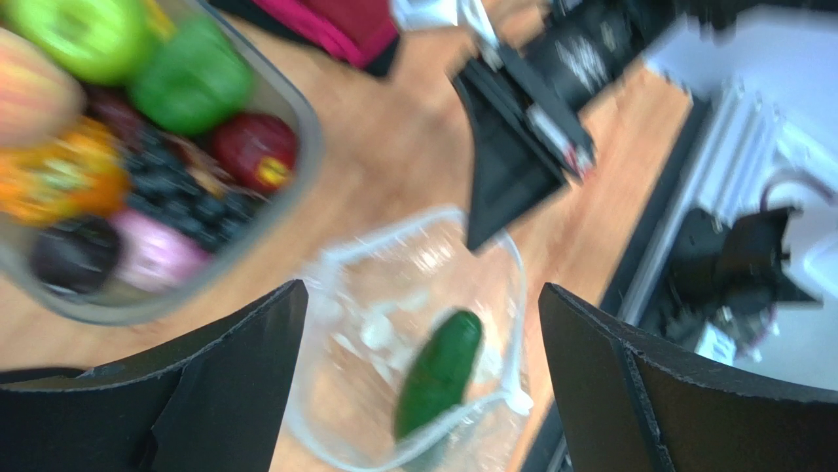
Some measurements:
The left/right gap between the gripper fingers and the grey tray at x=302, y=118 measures 10.7 cm to the left.
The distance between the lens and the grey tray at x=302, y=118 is 36.8 cm.
